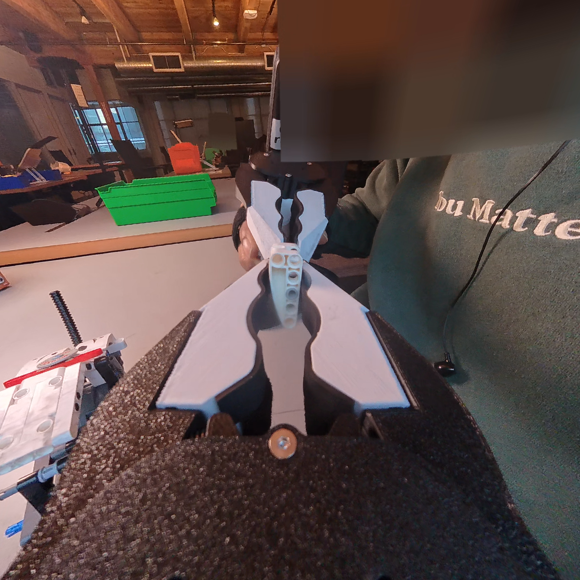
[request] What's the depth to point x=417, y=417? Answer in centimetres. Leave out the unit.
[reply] 6.1
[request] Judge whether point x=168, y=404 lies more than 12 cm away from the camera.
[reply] no
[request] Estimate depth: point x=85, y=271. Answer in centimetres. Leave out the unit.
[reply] 51.5
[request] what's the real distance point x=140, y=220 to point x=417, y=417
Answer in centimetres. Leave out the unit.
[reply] 82.2
